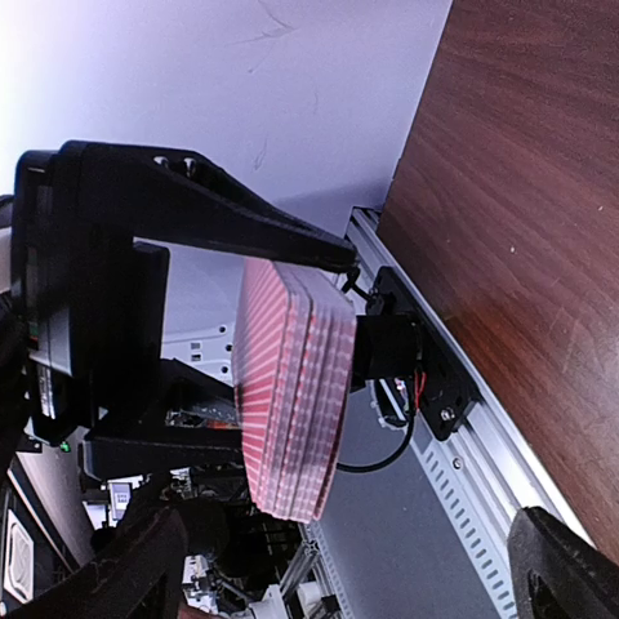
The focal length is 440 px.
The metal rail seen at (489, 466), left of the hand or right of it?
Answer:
right
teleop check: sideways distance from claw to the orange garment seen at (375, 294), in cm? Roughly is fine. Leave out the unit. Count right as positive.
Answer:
Can't see any orange garment
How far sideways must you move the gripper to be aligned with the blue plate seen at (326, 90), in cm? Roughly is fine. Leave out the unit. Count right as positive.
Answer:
No blue plate visible
